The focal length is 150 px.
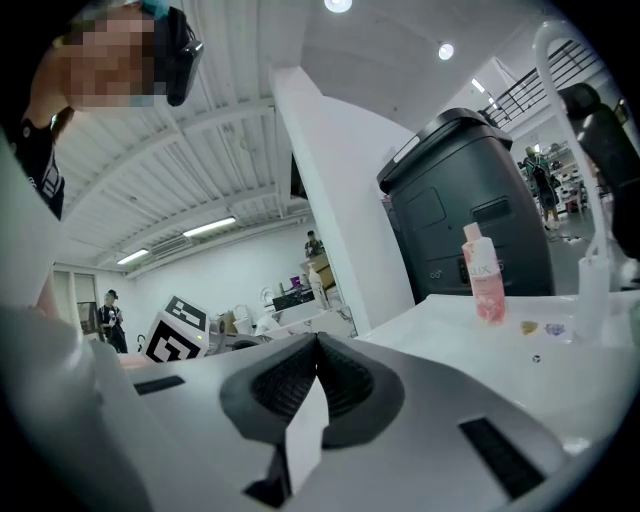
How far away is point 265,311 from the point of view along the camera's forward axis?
3.704 meters

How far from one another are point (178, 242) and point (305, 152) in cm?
422.1

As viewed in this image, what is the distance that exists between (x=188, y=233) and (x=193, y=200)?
74.8 centimetres

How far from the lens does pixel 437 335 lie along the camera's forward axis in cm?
27.5

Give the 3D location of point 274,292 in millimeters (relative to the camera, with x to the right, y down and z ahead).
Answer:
(-1210, 890, 3951)

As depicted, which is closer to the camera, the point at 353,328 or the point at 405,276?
the point at 405,276

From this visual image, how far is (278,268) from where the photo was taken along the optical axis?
13.362ft

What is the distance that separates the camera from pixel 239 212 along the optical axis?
3.234 metres

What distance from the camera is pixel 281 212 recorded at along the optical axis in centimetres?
354.4

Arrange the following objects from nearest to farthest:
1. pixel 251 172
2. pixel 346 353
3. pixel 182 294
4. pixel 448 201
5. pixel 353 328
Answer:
pixel 346 353 < pixel 448 201 < pixel 353 328 < pixel 251 172 < pixel 182 294

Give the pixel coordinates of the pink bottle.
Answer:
(485, 285)

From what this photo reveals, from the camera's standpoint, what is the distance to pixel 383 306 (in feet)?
1.807

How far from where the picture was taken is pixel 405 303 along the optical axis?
57.2 cm

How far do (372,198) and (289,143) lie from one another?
67.81 inches

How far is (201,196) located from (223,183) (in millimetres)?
538

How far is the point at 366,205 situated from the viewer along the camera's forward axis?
600 millimetres

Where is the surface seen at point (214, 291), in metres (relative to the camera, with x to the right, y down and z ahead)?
(-2.848, 0.866, 3.591)

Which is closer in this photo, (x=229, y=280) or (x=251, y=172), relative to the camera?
(x=251, y=172)
